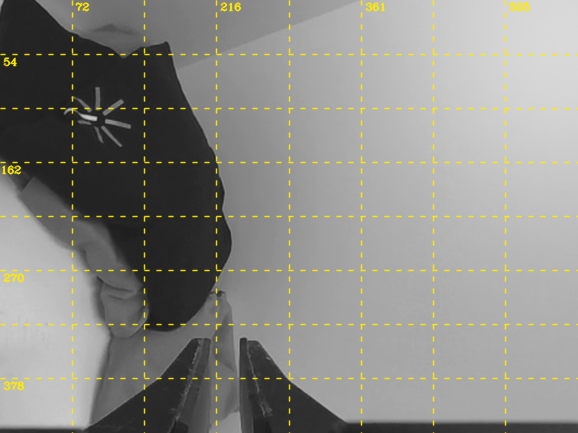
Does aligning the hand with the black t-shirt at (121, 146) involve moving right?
No
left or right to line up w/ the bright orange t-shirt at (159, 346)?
Left
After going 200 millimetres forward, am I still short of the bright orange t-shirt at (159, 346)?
No
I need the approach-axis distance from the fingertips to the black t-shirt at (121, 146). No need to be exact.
240 millimetres
